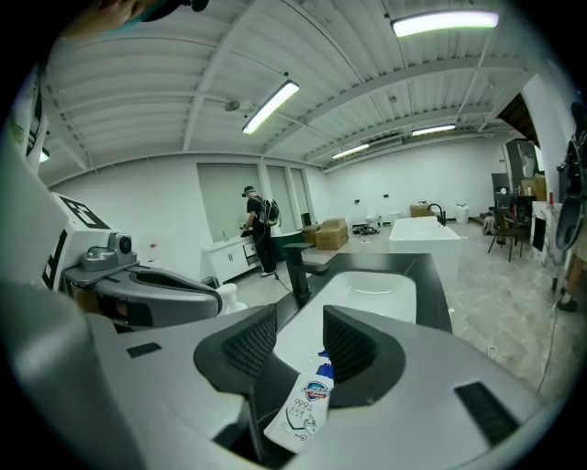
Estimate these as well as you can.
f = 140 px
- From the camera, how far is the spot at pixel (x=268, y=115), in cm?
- 171 cm
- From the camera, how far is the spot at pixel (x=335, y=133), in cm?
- 319 cm
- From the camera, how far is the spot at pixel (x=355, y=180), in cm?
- 485 cm
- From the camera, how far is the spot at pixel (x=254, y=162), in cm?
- 345 cm
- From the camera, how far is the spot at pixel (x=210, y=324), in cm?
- 6 cm
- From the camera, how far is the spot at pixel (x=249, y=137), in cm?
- 271 cm
